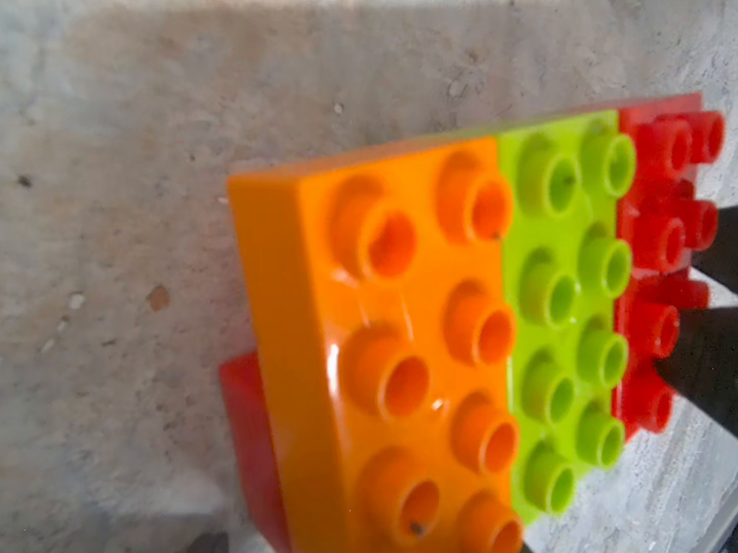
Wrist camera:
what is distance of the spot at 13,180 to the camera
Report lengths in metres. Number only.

0.066

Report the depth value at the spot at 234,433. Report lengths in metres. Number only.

0.088

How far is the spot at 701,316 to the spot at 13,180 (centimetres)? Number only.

13.3

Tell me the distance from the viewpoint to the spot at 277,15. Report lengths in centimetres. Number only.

8.4

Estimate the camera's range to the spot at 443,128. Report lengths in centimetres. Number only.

11.0

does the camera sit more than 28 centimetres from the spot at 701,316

no

